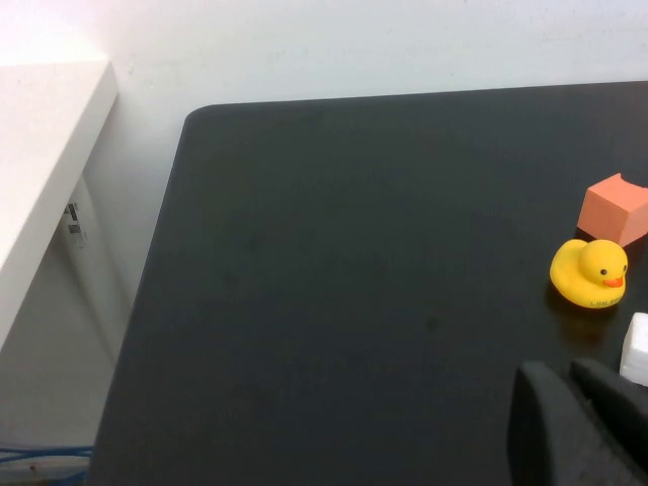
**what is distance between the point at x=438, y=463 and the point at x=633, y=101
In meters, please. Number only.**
0.491

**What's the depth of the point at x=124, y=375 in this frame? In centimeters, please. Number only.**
38.2

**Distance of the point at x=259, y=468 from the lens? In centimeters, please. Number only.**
33.5

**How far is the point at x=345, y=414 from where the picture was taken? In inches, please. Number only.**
14.2

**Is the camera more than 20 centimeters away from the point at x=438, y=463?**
Yes.

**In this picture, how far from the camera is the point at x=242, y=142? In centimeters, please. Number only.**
60.3

